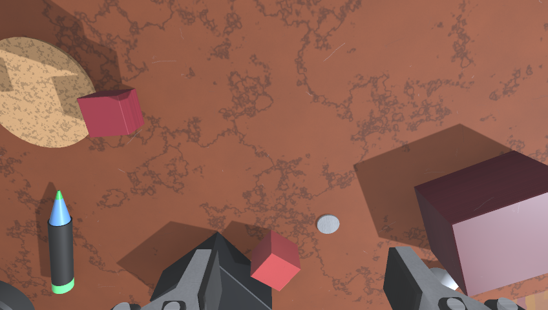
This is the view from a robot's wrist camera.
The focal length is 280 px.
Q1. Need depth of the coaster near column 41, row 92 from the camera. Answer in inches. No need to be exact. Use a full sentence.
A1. The coaster near column 41, row 92 lies at roughly 8 in from the camera.

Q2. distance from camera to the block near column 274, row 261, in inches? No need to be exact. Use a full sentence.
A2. The distance from the camera to the block near column 274, row 261 is 10 in.

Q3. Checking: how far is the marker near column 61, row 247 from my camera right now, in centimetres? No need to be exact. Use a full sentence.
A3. In this image, the depth of the marker near column 61, row 247 is roughly 26 cm.

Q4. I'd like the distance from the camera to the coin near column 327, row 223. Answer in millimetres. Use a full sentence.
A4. Relative to the camera, the coin near column 327, row 223 sits at a depth of 270 mm.

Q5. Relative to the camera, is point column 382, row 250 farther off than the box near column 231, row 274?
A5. yes

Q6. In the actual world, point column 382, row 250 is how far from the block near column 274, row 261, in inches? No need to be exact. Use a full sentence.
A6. The 3D distance between point column 382, row 250 and the block near column 274, row 261 comes to 5 in.

